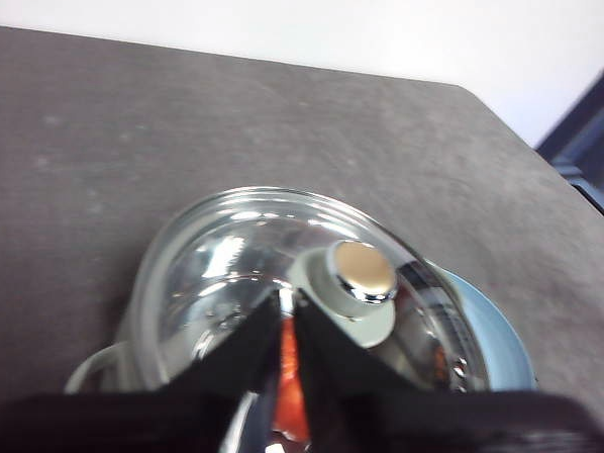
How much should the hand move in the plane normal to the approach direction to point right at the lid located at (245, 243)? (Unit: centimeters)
Move 3.3 centimeters left and 7.6 centimeters down.
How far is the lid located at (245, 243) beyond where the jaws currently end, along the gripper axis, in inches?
Approx. 8.2 inches.
